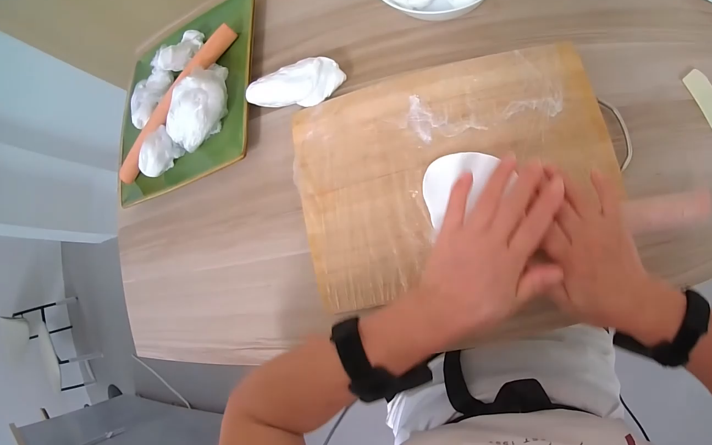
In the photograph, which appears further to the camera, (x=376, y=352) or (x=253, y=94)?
(x=253, y=94)

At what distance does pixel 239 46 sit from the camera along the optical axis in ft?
1.322

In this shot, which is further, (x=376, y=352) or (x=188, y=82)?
(x=188, y=82)

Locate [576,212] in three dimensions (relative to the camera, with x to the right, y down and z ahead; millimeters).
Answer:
(169, -7, 223)

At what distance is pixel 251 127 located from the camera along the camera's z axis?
40.3cm

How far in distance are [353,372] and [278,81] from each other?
29.6 centimetres

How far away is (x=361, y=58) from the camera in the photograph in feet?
1.157

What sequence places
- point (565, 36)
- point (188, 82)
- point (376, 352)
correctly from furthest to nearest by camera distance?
point (188, 82)
point (565, 36)
point (376, 352)

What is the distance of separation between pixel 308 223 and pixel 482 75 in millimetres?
229

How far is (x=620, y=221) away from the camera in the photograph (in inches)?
8.36

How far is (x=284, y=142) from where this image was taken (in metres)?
0.367

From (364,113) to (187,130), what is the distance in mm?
221

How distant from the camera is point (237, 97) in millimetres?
394

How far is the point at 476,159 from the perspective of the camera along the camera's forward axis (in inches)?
11.26

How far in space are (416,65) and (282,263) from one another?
254 mm

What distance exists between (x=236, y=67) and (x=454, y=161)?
0.317 meters

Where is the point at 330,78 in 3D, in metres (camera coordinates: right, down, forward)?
(-0.033, -0.149, 0.336)

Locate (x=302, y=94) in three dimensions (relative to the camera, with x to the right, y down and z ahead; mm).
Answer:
(-62, -133, 341)

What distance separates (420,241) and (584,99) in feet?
0.714

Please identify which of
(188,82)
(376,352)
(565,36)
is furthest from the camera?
(188,82)

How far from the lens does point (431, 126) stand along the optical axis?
30.8 centimetres

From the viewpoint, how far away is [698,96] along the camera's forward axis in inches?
8.35
